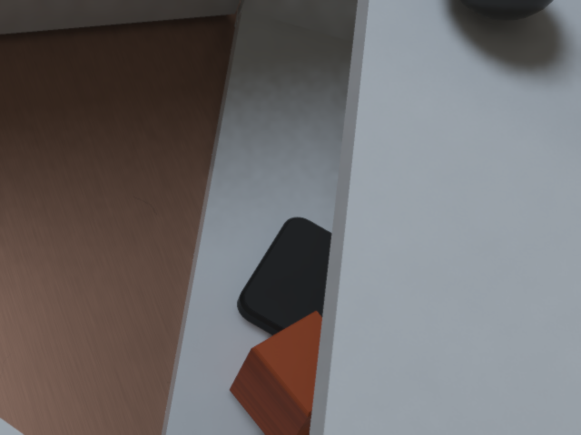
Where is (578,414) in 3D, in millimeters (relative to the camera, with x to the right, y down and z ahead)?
(76, 52, 406)

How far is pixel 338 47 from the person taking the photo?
0.851 metres

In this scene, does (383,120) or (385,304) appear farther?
(383,120)

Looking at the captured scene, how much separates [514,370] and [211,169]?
1.281 feet

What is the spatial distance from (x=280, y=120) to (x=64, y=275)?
0.496 ft

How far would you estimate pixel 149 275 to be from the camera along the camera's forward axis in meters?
0.741

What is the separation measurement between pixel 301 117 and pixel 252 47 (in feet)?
0.168

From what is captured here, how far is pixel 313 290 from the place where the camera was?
2.416 feet

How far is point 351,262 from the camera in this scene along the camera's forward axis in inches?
16.27

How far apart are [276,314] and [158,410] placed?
7.2 centimetres

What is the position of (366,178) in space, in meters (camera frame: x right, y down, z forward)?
(0.021, -0.011, 0.433)

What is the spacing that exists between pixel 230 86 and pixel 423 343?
16.66 inches

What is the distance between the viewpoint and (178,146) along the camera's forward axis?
79.4 cm

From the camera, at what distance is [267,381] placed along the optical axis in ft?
2.199

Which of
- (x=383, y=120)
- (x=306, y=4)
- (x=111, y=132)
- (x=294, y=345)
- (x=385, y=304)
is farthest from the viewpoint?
(x=306, y=4)

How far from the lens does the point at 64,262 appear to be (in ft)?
2.398

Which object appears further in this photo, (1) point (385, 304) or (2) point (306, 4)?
(2) point (306, 4)

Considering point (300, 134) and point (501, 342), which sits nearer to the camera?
point (501, 342)

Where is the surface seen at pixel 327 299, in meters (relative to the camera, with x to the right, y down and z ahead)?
(0.010, 0.022, 0.418)

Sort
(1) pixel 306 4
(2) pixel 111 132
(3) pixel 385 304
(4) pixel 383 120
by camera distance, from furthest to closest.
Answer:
1. (1) pixel 306 4
2. (2) pixel 111 132
3. (4) pixel 383 120
4. (3) pixel 385 304

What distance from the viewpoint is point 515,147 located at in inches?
18.01

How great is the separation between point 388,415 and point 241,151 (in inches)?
16.12

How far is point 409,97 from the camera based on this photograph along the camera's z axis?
1.499 feet
